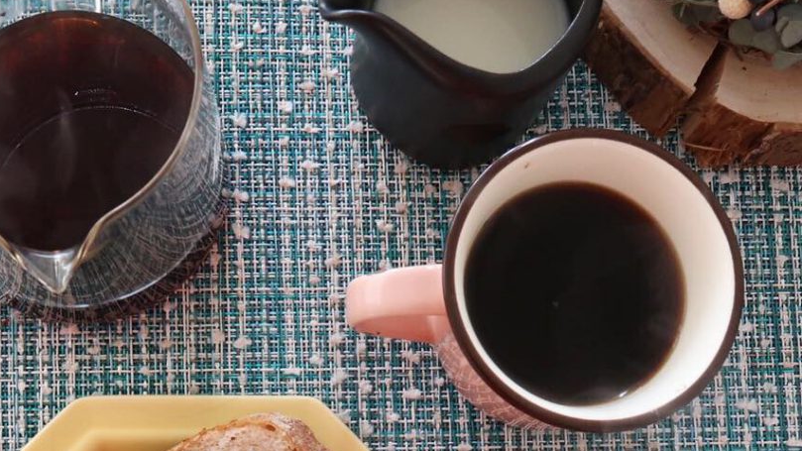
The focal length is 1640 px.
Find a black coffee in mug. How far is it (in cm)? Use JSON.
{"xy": [575, 291], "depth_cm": 52.4}
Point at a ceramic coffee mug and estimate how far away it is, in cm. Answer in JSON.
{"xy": [556, 165], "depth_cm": 50.8}
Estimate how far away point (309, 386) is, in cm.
58.5
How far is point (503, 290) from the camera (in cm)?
52.1
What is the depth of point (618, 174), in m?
0.511
